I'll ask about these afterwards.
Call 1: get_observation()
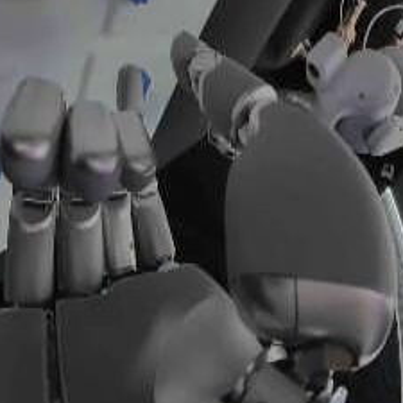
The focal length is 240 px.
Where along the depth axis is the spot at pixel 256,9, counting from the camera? ~39 centimetres
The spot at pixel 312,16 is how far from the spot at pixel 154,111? ~132 centimetres
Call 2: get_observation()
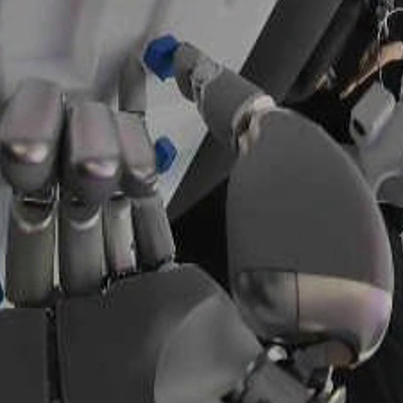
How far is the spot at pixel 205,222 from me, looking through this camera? ~109 centimetres
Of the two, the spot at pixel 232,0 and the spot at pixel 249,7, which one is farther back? the spot at pixel 249,7
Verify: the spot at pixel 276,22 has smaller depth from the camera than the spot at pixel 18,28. no
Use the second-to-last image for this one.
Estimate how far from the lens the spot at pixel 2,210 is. ~19 centimetres
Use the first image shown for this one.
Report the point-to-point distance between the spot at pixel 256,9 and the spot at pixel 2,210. ~48 centimetres
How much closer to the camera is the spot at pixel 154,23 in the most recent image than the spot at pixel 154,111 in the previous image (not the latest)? 22 centimetres
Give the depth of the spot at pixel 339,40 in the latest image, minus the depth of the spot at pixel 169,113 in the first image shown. 73 centimetres
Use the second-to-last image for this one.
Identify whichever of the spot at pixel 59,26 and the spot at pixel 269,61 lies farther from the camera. the spot at pixel 269,61
